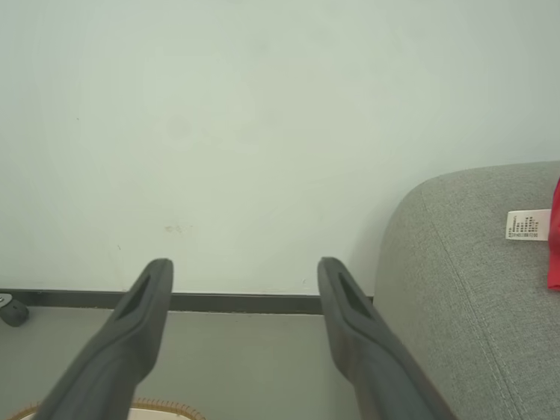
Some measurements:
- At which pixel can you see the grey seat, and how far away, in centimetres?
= (527, 365), 22.7 cm
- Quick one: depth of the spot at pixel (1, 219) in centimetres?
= 71.0
